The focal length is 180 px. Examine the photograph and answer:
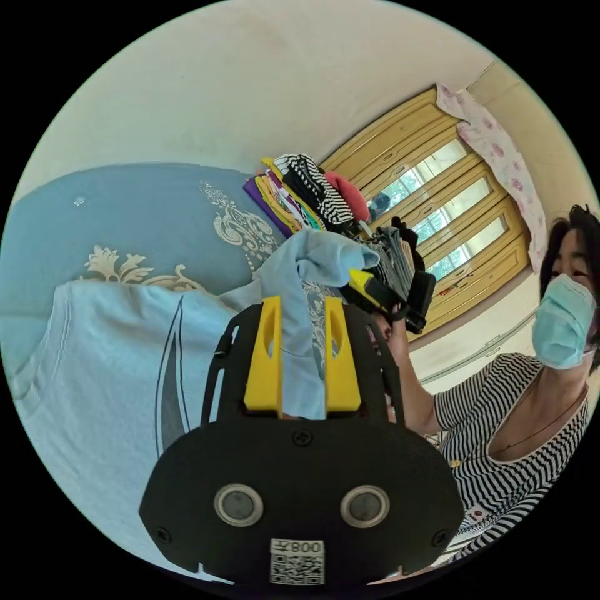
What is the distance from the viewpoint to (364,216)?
2.872 feet

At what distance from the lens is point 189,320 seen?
21.0cm

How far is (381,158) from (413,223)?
55.7cm

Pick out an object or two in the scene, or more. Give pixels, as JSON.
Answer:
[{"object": "blue patterned bedspread", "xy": [125, 212]}, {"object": "light blue hoodie", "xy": [106, 375]}]

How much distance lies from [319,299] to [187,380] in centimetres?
43.6

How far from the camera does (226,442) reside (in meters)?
0.043

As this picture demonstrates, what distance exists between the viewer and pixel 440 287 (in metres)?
1.287

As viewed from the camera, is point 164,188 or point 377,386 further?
point 164,188

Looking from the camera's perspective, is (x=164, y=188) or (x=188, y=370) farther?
(x=164, y=188)

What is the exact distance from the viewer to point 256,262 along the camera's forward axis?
407 millimetres

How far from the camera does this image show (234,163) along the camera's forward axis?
1.807 feet

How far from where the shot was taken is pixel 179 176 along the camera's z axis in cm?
33.1

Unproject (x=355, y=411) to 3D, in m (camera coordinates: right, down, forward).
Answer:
(0.021, 0.042, 0.060)

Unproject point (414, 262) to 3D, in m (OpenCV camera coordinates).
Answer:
(0.461, -0.172, 0.621)

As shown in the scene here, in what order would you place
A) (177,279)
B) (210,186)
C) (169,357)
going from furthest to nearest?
(210,186) > (177,279) > (169,357)

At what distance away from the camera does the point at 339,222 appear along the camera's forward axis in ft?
1.795

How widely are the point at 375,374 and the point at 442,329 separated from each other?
1.958 meters

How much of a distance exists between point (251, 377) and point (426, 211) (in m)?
1.595
